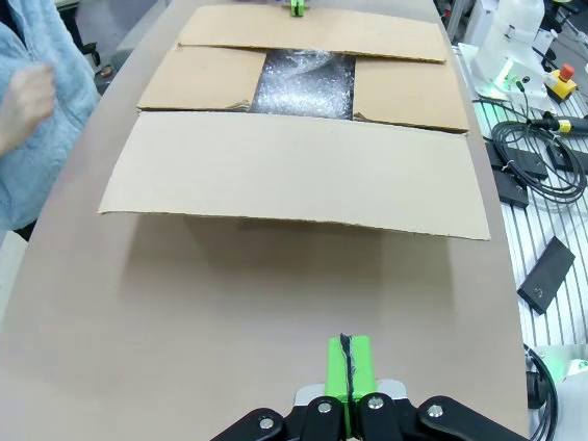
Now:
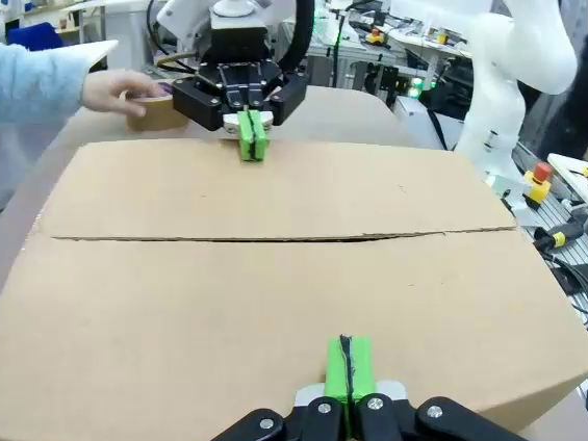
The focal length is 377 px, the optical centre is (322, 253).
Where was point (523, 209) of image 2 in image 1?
[542, 97]
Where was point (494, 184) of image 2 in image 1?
[512, 68]
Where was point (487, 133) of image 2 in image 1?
[507, 26]
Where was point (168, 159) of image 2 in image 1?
[248, 15]
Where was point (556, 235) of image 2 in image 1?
[561, 121]
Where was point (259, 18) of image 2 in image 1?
out of view
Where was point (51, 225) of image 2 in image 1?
[182, 43]
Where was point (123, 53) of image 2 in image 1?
out of view
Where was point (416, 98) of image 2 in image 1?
out of view
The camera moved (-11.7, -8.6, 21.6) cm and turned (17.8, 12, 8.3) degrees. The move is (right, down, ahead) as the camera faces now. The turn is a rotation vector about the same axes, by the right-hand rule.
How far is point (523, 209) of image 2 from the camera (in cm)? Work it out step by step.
Match in image 1: (542, 97)
Lens distortion: too large to triangulate
Depth: about 75.5 cm
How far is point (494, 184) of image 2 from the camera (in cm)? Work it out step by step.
Match in image 1: (512, 68)
Lens distortion: too large to triangulate
Depth: about 68.9 cm
